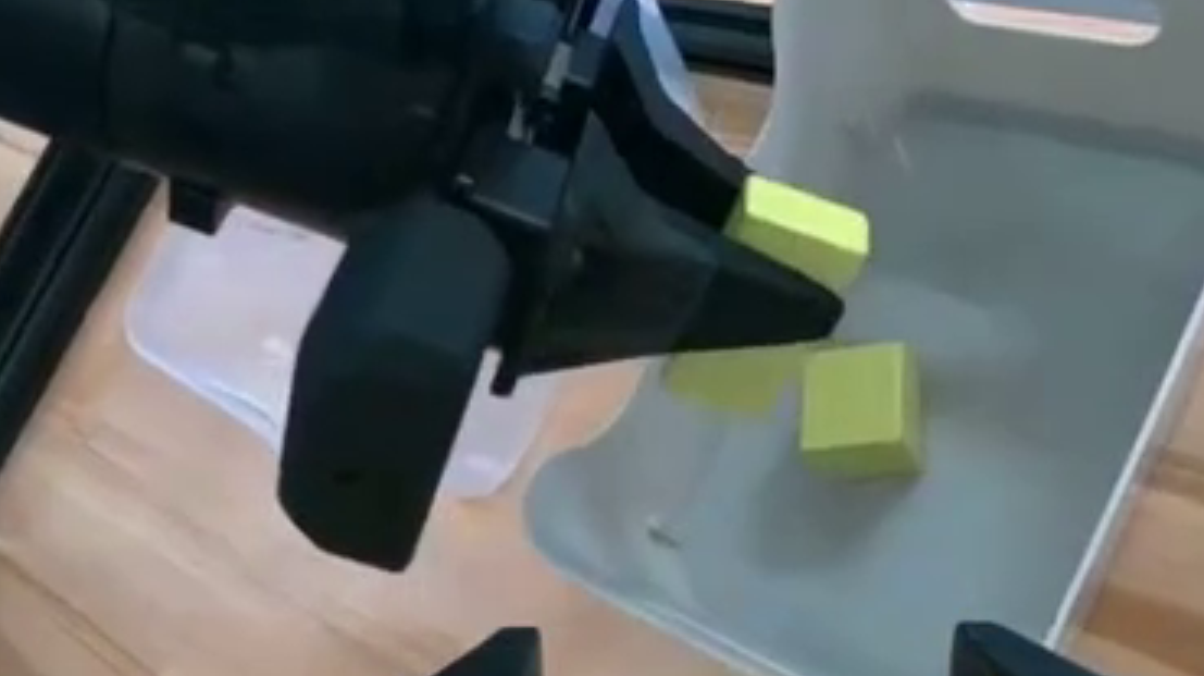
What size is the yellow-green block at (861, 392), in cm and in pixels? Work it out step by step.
True size ≈ 3.8 cm
Opposite edges: (861, 347), (861, 475)
Apparent size = 475 − 347 = 128 px
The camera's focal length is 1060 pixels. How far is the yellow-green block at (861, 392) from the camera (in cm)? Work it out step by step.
Distance from the camera = focal length × true size / apparent size = 1060 × 3.8 / 128 = 31.5 cm
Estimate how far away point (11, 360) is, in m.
0.528
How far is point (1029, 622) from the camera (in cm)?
29.7
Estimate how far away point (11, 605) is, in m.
0.494
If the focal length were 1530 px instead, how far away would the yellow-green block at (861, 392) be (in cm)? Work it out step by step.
Distance from the camera = focal length × true size / apparent size = 1530 × 3.8 / 128 = 45.4 cm
